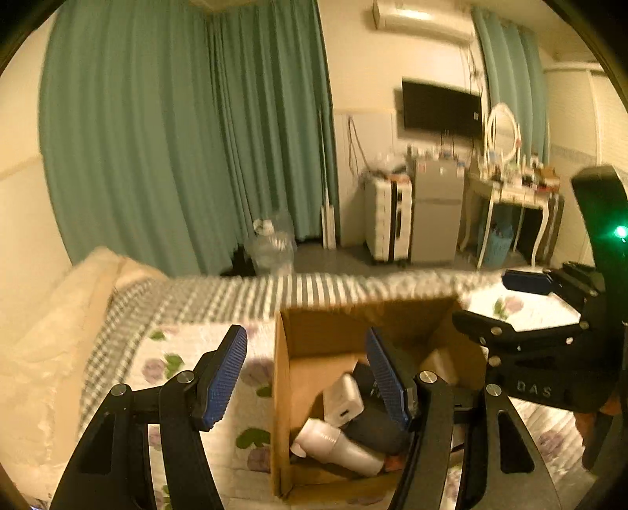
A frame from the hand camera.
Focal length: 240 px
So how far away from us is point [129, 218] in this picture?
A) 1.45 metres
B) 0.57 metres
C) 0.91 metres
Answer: C
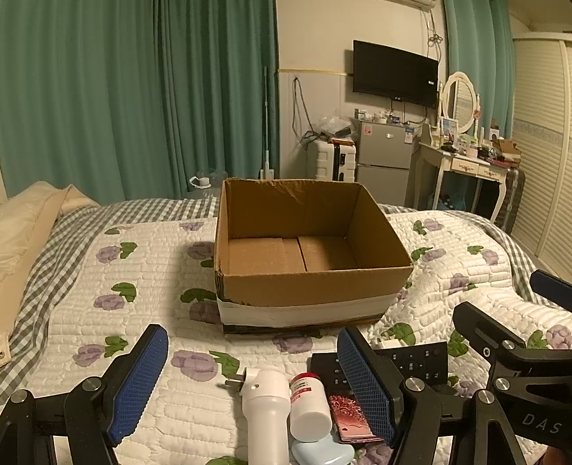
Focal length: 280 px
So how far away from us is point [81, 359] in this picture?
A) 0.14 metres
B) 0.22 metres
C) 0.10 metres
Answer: B
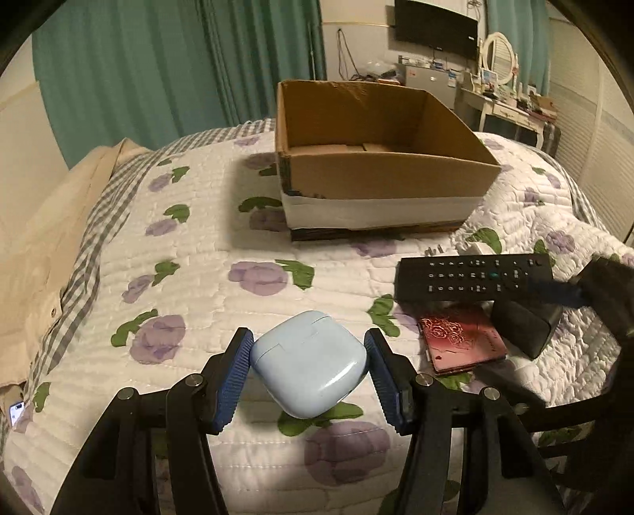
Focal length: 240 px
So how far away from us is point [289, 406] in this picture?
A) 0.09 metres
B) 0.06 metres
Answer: A
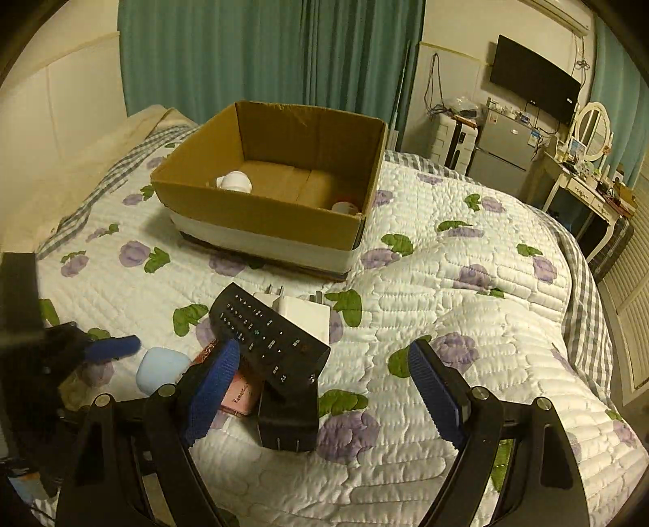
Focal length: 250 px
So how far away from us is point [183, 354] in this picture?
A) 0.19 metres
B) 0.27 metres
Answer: A
